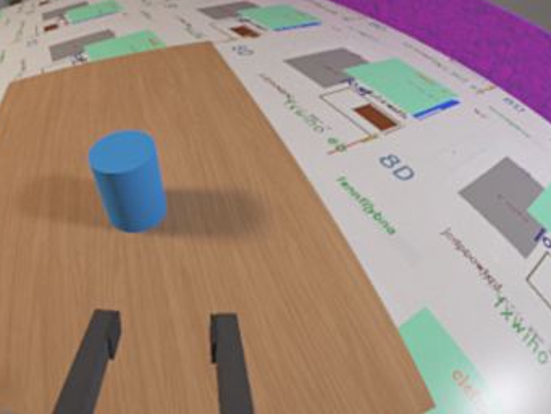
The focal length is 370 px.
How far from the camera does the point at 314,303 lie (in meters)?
0.277

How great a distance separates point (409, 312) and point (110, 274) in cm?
24.1

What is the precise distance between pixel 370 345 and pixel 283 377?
6.8cm

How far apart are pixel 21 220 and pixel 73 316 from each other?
12.9 cm

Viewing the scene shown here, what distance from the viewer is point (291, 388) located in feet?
0.755

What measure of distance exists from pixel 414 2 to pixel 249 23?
1.135 ft

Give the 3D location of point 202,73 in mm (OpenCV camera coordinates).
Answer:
(-103, -197, 516)

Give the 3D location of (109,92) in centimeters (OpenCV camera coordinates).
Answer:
(-23.2, -16.2, 46.9)

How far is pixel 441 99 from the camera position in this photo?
515mm

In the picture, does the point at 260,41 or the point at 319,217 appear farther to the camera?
the point at 260,41

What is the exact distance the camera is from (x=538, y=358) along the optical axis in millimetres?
248

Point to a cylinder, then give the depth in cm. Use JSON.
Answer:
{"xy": [128, 180], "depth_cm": 26.3}

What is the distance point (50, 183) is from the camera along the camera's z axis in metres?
0.338

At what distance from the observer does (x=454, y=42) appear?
2.011ft

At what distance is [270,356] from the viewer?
0.804 ft

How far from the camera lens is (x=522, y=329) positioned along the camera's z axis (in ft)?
0.876
